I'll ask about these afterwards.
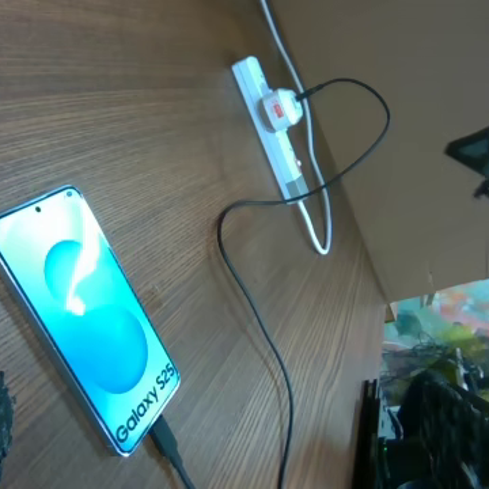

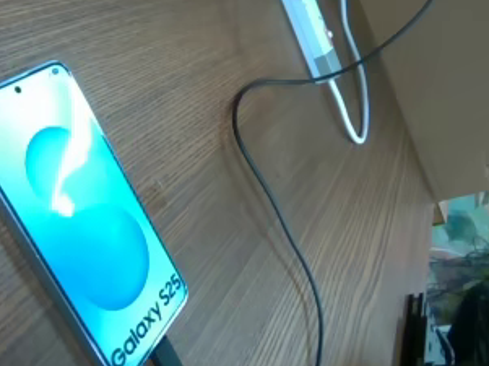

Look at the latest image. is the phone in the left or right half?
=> left
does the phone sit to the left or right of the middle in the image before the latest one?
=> left
